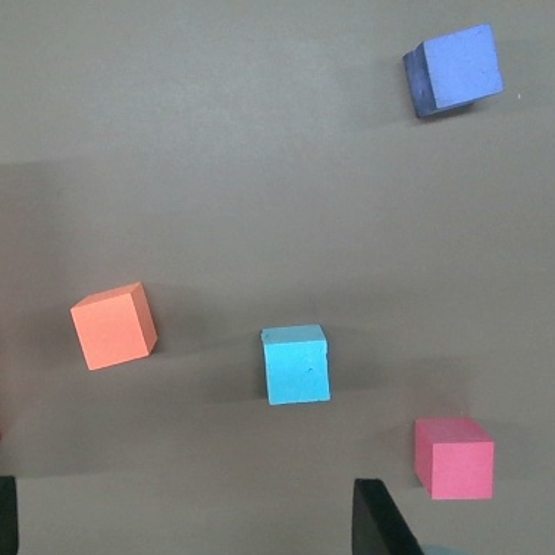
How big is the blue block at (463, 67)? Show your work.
True size ≈ 7.6 cm
Edges: (409, 83), (496, 58)
Size in the image = √((496 − 409)² + (83 − 58)²) = 91 px
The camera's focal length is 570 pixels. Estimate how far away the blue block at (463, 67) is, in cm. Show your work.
Distance = focal length × true size ÷ size in the image = 570 × 7.6 ÷ 91 = 47.6 cm
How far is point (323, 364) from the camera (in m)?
0.526
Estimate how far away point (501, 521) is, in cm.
61.4
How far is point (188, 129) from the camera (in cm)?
55.5
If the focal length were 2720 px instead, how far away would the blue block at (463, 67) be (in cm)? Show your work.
Distance = focal length × true size ÷ size in the image = 2720 × 7.6 ÷ 91 = 227.2 cm
